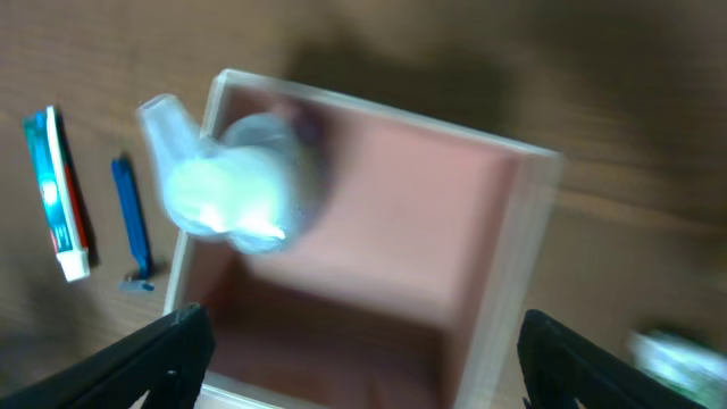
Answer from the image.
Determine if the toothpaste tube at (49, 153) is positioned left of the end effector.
Yes

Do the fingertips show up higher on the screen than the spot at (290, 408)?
Yes.

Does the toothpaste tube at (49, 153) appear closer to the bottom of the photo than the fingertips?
No.

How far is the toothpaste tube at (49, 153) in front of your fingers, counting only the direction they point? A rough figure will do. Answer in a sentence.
Depth-wise, along the approach, the toothpaste tube at (49, 153) lies in front of the fingers by 0.22 metres.

